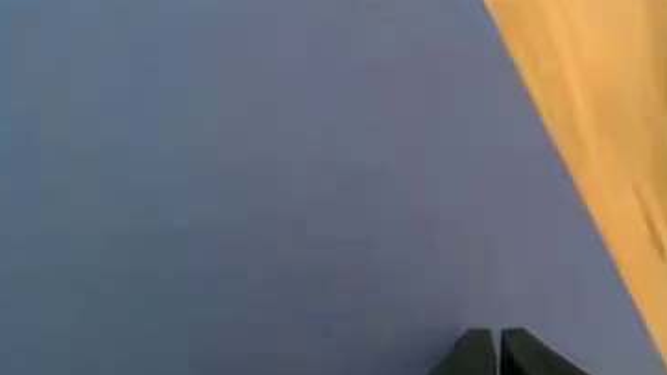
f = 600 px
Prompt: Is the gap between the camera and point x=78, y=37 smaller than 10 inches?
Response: Yep.

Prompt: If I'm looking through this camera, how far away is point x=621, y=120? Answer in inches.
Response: 5.0

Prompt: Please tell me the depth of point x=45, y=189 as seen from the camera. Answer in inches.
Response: 4.0

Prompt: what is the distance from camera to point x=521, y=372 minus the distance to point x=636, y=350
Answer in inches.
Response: -1.4

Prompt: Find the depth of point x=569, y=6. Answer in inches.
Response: 5.1

